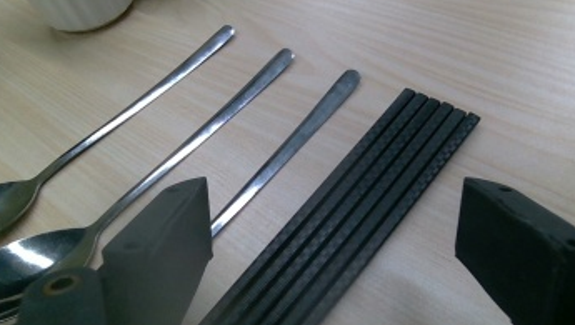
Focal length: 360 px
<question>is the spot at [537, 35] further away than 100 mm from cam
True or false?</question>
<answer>True</answer>
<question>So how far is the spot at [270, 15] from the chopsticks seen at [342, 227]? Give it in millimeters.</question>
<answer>The segment joining the spot at [270, 15] and the chopsticks seen at [342, 227] has a length of 151 mm.</answer>
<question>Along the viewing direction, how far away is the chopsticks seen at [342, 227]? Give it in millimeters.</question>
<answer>Judging by eye, the chopsticks seen at [342, 227] are 143 mm from the camera.</answer>
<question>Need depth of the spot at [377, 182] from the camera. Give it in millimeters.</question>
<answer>In this image, the depth of the spot at [377, 182] is roughly 153 mm.</answer>
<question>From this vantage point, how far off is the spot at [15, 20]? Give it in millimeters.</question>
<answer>The range from the camera to the spot at [15, 20] is 258 mm.</answer>
